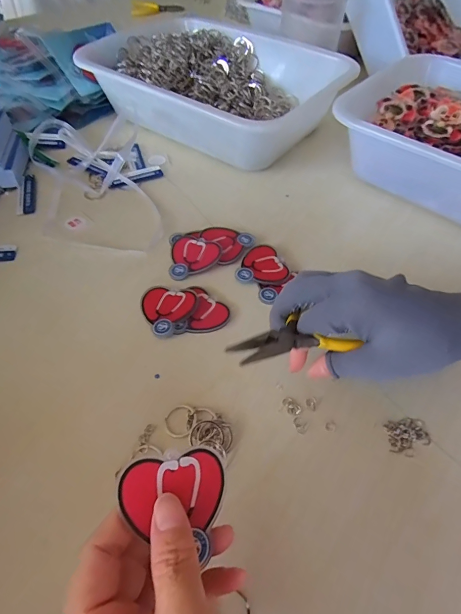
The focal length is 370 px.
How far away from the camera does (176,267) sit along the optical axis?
14.44 inches

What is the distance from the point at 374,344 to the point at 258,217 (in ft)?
0.757

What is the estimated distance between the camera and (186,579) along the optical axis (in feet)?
0.484

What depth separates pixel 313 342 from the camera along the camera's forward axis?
25.1 cm

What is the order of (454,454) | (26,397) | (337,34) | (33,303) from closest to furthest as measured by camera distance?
(454,454)
(26,397)
(33,303)
(337,34)

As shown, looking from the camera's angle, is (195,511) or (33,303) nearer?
(195,511)

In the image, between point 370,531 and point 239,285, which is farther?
point 239,285

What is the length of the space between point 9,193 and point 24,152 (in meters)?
0.057

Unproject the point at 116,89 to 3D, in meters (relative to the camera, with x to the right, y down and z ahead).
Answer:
(-0.151, -0.287, 0.494)

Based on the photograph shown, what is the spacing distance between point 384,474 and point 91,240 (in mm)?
341

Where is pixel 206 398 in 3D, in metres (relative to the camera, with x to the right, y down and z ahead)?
(-0.018, 0.071, 0.291)

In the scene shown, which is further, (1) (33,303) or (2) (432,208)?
(2) (432,208)

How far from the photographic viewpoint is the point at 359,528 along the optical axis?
239 mm

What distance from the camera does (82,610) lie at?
0.141m

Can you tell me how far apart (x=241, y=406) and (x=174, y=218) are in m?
0.232

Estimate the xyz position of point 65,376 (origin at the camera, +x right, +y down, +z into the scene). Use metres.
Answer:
(-0.139, 0.059, 0.317)

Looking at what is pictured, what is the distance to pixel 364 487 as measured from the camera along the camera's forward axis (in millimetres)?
253

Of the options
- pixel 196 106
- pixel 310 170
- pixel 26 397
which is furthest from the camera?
pixel 310 170

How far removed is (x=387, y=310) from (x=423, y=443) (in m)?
0.113

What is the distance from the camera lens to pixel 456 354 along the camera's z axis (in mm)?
233

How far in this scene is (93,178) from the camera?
0.461m

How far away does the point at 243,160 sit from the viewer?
466mm
